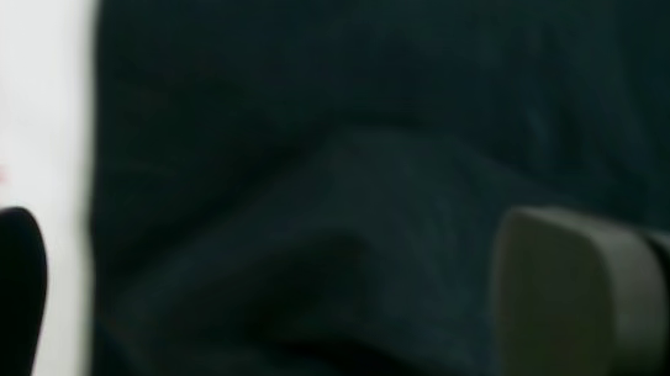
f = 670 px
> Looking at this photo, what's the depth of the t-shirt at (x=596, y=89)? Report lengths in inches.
8.5 inches
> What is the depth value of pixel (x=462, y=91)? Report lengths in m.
0.219 metres
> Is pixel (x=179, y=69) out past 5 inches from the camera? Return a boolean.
true
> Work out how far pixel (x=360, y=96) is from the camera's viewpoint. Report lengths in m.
0.220 metres
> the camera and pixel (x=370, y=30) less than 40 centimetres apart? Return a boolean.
true
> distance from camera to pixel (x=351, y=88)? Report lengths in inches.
8.7 inches
